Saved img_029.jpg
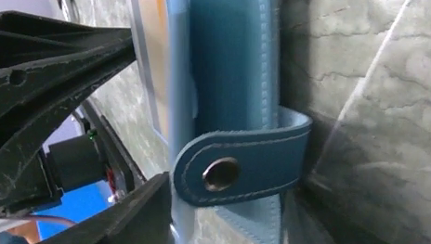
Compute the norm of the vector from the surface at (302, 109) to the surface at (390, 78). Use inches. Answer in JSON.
{"answer_in": 1.5}
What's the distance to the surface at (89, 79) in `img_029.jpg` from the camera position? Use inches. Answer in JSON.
{"answer_in": 9.3}
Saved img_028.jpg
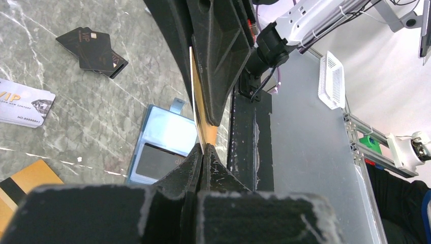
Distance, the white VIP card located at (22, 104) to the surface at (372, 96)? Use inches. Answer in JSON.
{"answer_in": 68.8}
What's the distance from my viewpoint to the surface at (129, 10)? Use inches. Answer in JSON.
{"answer_in": 18.8}
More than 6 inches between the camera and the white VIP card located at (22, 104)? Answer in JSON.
{"answer": true}
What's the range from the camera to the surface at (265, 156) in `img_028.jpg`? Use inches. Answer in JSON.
{"answer_in": 20.3}
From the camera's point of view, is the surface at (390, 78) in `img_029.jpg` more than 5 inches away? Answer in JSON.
{"answer": false}
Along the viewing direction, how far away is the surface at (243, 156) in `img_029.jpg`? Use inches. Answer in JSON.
{"answer_in": 4.5}
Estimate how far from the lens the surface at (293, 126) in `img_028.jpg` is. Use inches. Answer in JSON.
{"answer_in": 24.8}
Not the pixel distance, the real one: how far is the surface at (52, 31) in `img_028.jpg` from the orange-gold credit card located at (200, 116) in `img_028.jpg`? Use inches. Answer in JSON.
{"answer_in": 14.9}
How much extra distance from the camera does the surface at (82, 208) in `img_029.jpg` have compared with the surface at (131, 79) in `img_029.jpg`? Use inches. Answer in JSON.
{"answer_in": 14.0}
